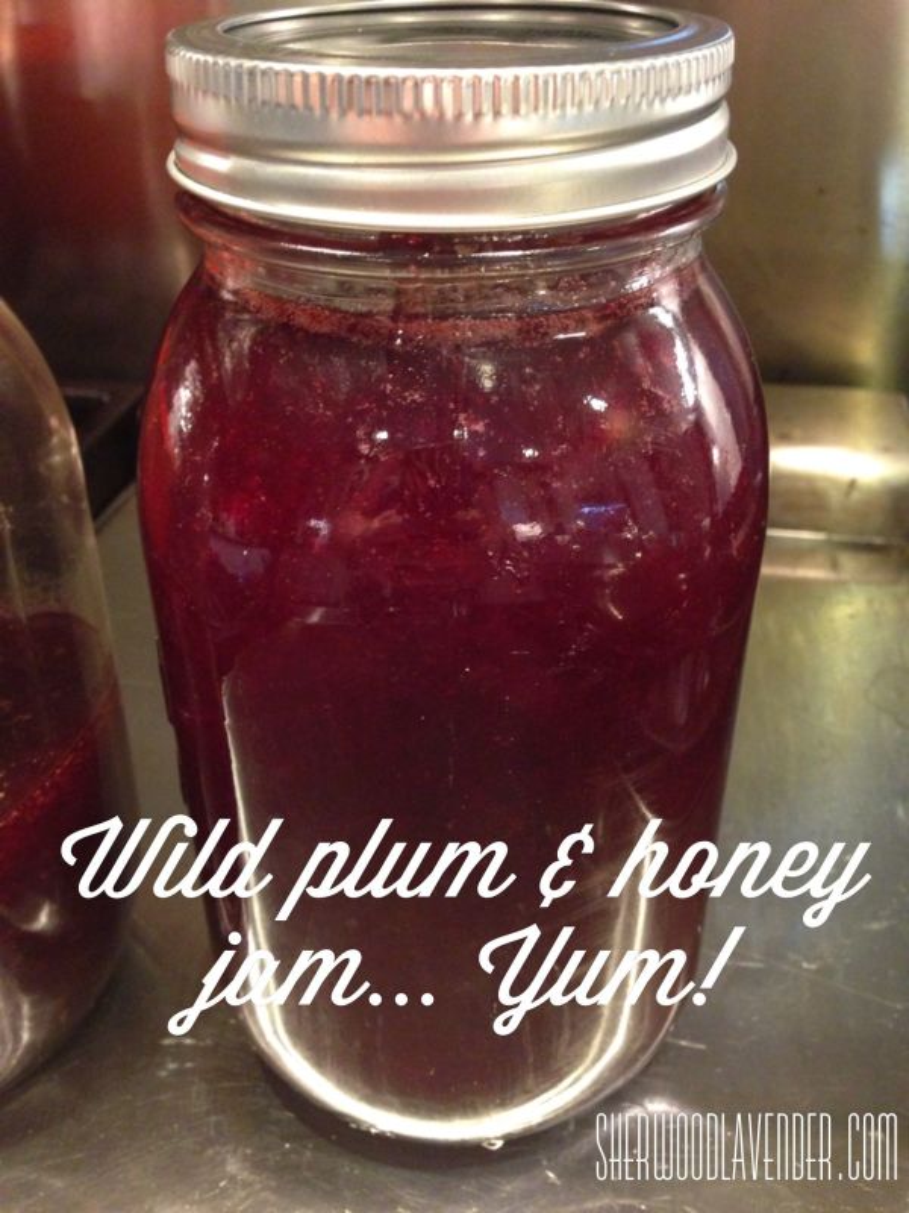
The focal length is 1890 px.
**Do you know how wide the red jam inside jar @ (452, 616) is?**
0.094 metres

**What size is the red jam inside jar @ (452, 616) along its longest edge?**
0.143 metres

